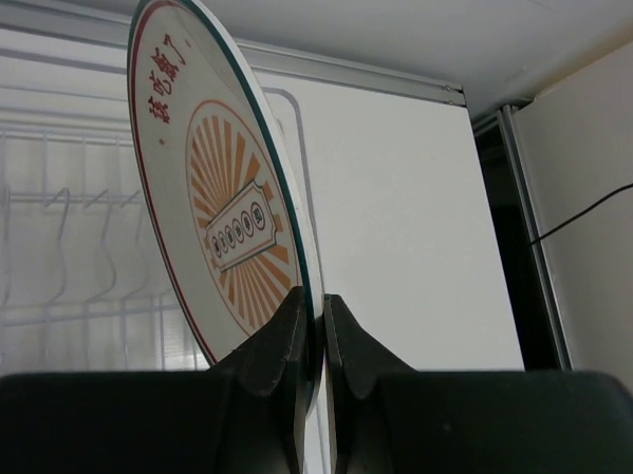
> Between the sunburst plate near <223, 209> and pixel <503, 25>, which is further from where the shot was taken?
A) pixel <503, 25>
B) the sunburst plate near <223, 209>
A
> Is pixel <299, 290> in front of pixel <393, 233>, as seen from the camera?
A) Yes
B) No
A
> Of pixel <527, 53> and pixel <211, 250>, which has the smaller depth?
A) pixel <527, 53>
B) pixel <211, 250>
B
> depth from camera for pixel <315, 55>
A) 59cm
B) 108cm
A
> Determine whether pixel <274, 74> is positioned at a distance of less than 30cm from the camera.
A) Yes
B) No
B
